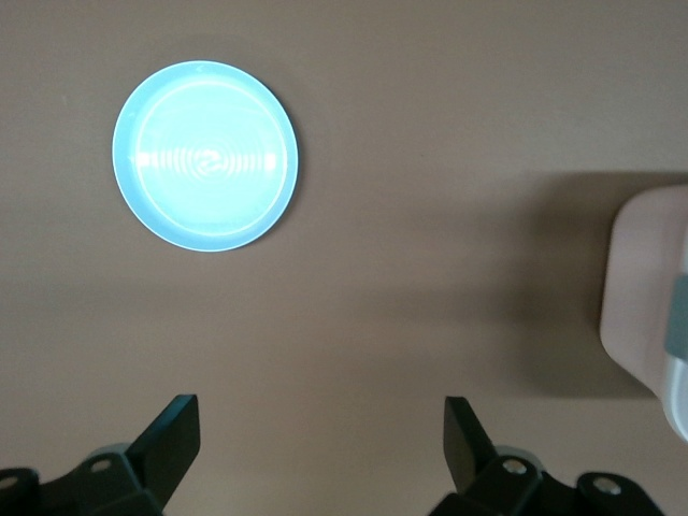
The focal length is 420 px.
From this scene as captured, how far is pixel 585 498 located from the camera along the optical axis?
94 millimetres

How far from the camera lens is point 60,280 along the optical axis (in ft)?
1.48

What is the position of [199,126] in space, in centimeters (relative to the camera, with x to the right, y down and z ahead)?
(-15.1, -13.9, 42.2)

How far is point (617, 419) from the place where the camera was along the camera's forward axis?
0.49 meters

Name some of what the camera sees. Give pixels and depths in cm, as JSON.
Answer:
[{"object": "blue plate", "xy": [205, 155], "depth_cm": 42.7}]

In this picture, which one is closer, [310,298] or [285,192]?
[285,192]

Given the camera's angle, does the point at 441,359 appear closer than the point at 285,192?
No

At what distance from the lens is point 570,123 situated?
1.399 ft

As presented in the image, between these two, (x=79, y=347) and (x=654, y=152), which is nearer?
(x=654, y=152)

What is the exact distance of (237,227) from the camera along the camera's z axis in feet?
1.44

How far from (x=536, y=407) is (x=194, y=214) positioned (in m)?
0.44

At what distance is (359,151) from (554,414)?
14.84 inches

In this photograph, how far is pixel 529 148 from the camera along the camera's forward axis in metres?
0.43

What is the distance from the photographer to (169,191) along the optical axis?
433 mm

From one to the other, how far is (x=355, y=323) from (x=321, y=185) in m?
0.15

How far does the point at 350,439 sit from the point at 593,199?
0.38 meters

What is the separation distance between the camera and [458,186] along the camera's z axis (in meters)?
0.44

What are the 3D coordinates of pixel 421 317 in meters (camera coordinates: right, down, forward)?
(0.083, 0.061, 0.463)
